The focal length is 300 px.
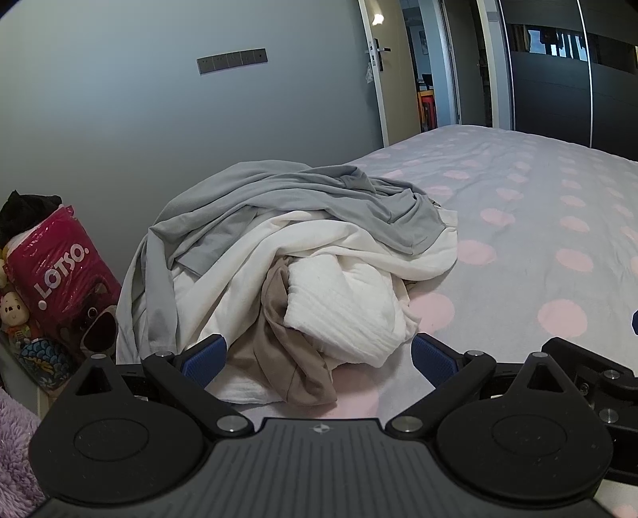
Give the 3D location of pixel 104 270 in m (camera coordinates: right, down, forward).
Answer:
(-0.876, 0.027, 0.967)

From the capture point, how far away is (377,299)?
28.9 centimetres

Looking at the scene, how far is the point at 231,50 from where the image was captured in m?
1.190

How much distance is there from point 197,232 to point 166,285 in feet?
0.260

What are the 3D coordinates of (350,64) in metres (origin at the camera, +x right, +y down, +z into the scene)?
(0.197, -1.330, 1.654)

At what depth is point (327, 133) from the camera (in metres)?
1.742

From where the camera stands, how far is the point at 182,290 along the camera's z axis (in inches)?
12.04

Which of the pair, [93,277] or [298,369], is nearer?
[298,369]

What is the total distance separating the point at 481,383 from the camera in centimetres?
7.7

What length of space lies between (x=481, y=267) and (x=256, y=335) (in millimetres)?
318

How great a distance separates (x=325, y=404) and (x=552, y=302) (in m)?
0.309

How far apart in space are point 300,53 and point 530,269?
1695mm

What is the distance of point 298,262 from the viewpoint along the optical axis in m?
0.286

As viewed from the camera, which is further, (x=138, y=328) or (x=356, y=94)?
(x=356, y=94)

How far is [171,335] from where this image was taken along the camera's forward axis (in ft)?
0.818

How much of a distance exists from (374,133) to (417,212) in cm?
178.5

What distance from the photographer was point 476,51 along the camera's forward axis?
8.824ft

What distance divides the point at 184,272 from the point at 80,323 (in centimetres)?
88.4

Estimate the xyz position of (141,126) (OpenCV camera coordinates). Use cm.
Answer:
(-82.4, -63.2, 107.2)

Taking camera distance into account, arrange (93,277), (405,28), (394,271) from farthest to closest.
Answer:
(405,28), (93,277), (394,271)

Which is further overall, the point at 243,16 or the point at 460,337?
the point at 243,16

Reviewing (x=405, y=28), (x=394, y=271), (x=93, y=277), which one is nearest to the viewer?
(x=394, y=271)

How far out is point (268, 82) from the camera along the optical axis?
54.72 inches
